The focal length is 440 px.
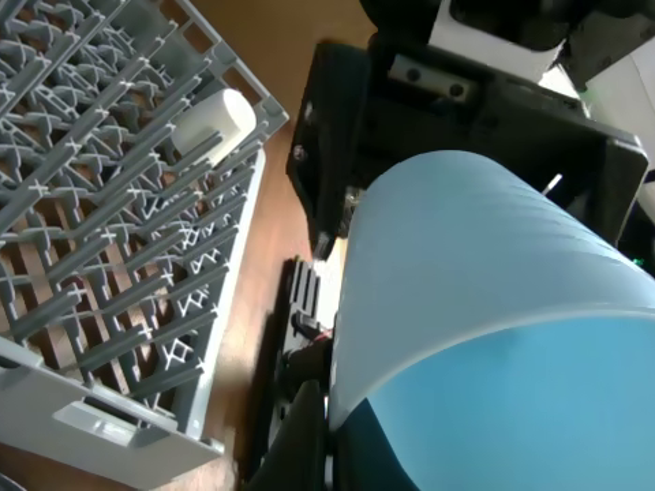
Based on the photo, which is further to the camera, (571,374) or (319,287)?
(319,287)

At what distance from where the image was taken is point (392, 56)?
0.18 meters

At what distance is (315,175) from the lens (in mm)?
185

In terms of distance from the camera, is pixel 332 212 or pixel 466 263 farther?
pixel 332 212

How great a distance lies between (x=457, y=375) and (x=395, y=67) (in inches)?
4.95

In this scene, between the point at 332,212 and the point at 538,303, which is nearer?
the point at 538,303

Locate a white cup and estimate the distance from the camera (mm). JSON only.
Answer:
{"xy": [213, 123], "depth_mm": 520}

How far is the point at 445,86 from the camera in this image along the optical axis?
0.19 metres

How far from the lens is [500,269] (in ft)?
0.25

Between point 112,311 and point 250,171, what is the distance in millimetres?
230

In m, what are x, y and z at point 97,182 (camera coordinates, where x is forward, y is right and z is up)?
(0.434, -0.224, 0.062)

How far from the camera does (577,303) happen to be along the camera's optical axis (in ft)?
0.21

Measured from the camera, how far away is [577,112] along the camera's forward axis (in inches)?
7.14

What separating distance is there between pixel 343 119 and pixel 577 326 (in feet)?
0.32

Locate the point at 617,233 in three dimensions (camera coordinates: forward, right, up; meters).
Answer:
(0.165, 0.110, 0.004)

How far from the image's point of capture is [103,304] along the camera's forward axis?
0.39 m

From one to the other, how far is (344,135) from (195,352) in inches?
13.66

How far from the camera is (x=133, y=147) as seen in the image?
45.8 centimetres
